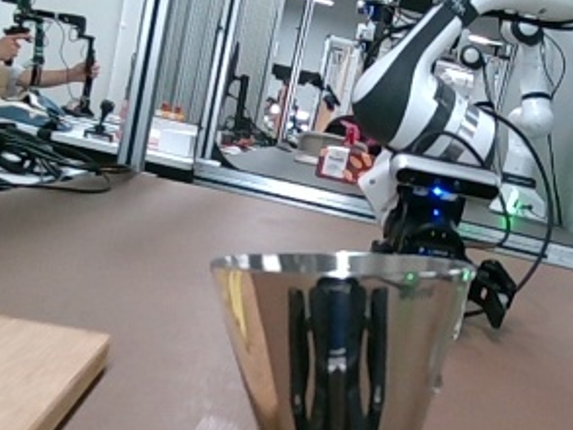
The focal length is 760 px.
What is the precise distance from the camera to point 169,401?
41.7cm

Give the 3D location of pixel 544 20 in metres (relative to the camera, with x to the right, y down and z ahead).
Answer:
(0.290, -0.219, 0.837)

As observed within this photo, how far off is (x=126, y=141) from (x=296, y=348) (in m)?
1.380

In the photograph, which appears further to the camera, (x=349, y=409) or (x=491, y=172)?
(x=491, y=172)

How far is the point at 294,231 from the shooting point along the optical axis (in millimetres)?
1159

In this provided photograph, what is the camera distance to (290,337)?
0.370ft

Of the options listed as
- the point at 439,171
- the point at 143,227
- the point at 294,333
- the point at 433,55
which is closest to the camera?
the point at 294,333

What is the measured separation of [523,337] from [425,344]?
2.253 ft

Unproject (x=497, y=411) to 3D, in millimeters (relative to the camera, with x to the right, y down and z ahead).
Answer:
(145, 135, 501)

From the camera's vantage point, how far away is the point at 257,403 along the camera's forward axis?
0.399 ft

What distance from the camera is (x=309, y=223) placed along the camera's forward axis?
1.305m

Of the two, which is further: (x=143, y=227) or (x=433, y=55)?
(x=143, y=227)

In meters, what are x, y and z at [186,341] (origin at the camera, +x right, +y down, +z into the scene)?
(-0.067, 0.087, 0.530)

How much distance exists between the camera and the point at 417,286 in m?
0.110

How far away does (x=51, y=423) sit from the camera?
0.347 metres

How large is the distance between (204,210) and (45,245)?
1.544ft

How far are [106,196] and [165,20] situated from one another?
45.5 cm

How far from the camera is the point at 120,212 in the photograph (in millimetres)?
1013

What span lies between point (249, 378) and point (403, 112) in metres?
0.675

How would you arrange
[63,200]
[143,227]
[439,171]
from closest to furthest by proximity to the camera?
[439,171]
[143,227]
[63,200]

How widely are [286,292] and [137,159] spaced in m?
1.377

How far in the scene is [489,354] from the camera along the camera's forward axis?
65.3 cm

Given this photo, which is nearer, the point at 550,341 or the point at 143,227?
the point at 550,341
